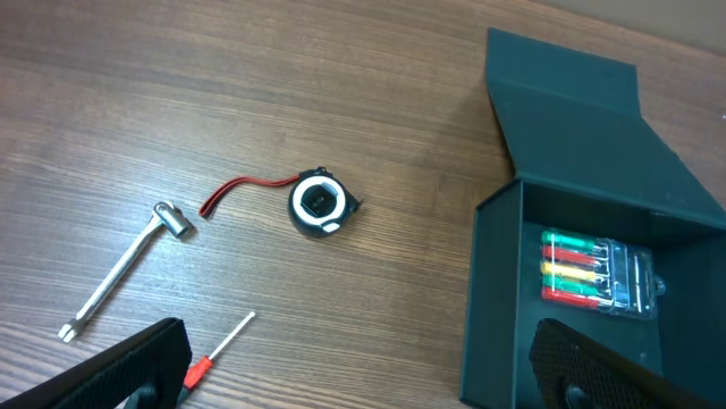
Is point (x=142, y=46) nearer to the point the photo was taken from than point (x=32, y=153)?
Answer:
no
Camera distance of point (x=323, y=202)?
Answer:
32.0 cm
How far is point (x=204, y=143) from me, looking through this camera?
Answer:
35.8 cm
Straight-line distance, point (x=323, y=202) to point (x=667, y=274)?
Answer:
33.9 cm
